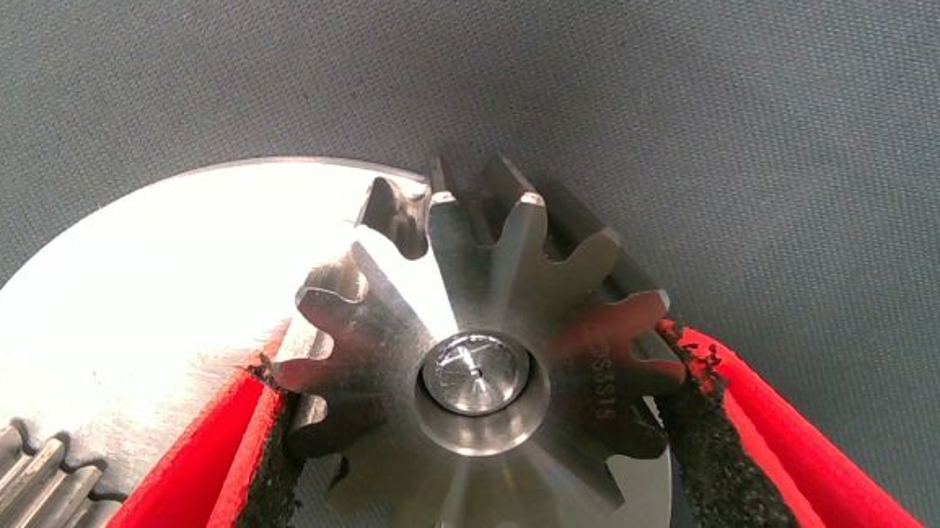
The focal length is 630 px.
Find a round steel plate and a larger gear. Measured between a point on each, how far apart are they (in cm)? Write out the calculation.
Round steel plate: at (142, 305), depth ≈ 10.5 cm
Larger gear: at (484, 354), depth ≈ 7.5 cm
Gap in the image plane ≈ 5.5 cm
Depth gap = 10.5 - 7.5 = 3.0 cm
Straight-line distance = √(gap in the image plane² + depth gap²) = √(5.5² + 3.0²) = 6.3 cm
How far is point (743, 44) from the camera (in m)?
0.104
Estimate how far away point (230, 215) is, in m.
0.102
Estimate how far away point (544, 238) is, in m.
0.070
